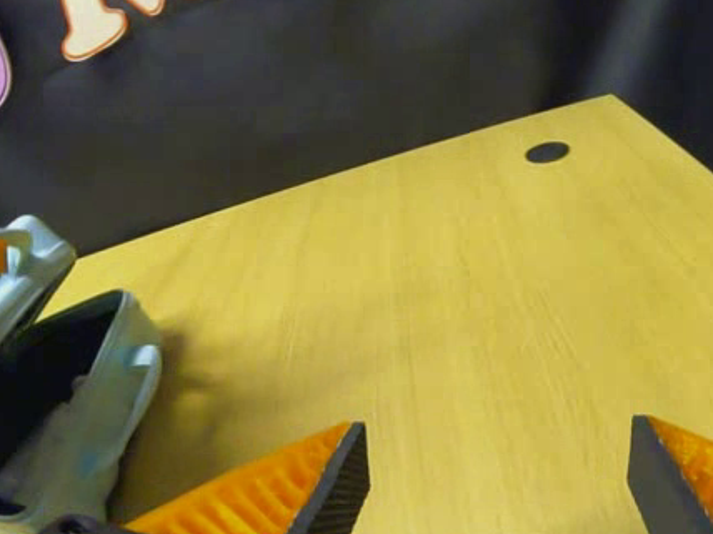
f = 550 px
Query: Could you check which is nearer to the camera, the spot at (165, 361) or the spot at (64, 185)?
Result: Between the spot at (165, 361) and the spot at (64, 185), the one more in the foreground is the spot at (165, 361).
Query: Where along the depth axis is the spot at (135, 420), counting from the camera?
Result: The camera depth at the spot at (135, 420) is 17.6 inches.
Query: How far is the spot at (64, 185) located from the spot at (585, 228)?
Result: The straight-line distance between the spot at (64, 185) and the spot at (585, 228) is 32.3 inches.
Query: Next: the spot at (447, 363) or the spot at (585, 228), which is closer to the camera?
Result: Of the spot at (447, 363) and the spot at (585, 228), the shallower in depth is the spot at (447, 363).
